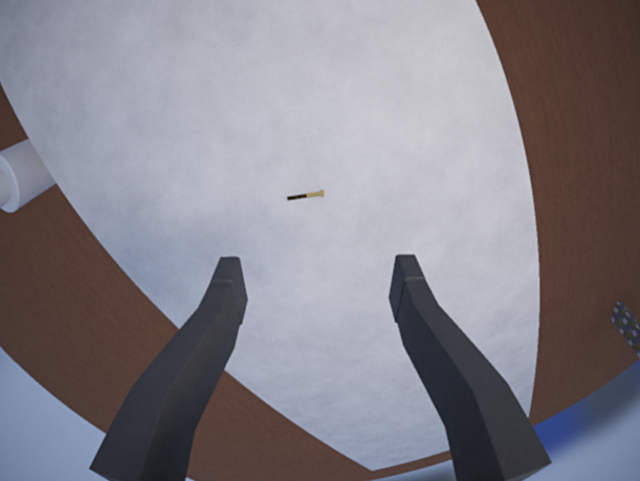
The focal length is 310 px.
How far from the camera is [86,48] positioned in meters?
0.21

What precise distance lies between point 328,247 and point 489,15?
3.998 ft

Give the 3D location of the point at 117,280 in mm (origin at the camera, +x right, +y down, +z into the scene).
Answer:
(-1170, 233, 1503)

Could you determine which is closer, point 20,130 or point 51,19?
point 51,19

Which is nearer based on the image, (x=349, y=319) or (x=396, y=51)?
(x=396, y=51)

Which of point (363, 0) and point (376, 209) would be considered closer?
point (363, 0)

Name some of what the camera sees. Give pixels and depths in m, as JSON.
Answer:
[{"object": "bolt", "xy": [306, 195], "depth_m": 0.298}]

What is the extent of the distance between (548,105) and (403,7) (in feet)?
4.30

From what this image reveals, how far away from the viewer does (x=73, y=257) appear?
1.42 m

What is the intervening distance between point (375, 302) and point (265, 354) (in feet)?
0.61

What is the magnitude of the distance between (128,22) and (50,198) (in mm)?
1651

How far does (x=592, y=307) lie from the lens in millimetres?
1710

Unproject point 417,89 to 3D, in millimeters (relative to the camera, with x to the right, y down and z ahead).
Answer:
(89, -138, 248)

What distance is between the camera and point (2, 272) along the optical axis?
1.51 m

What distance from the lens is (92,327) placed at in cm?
174.2

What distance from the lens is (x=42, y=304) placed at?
5.440ft

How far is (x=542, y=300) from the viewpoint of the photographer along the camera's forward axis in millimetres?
1619

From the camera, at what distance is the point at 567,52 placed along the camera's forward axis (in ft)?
2.87
